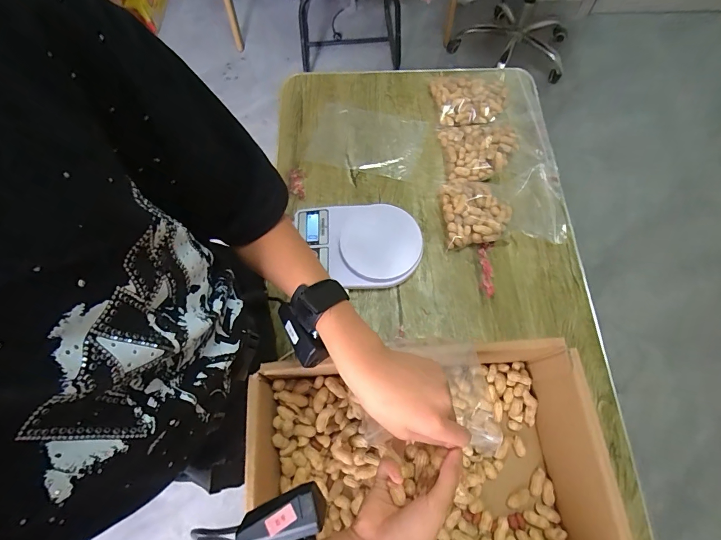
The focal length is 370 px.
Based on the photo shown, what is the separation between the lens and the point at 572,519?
18.76 inches

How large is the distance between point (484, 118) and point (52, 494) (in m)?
0.82

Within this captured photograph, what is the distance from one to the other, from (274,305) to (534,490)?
0.45 m

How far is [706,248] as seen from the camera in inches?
54.17

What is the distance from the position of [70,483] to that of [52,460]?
0.02 metres

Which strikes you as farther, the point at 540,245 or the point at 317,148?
the point at 317,148

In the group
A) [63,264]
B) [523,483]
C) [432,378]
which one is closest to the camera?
[63,264]

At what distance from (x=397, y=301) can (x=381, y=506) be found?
34.7cm

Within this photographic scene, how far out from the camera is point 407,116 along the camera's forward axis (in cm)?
78.4

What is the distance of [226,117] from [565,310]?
58.5 centimetres

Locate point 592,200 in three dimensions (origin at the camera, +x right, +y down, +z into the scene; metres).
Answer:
(0.973, -0.291, 1.568)

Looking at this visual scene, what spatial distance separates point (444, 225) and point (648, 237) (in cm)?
126.0

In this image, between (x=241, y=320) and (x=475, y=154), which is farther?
(x=475, y=154)

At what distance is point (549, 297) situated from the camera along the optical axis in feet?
2.07

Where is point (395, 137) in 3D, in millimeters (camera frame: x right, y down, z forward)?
(71, -269, 758)

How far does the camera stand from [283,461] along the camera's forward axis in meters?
0.49

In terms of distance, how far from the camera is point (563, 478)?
19.36 inches

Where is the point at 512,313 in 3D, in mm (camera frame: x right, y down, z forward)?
(252, 72, 622)

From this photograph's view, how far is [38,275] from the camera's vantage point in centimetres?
17.1

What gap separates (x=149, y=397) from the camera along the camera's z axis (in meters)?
0.27

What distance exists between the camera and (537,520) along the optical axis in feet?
1.62

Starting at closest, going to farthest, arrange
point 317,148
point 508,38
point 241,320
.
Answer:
point 241,320 → point 317,148 → point 508,38

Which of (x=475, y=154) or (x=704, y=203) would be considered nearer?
(x=475, y=154)
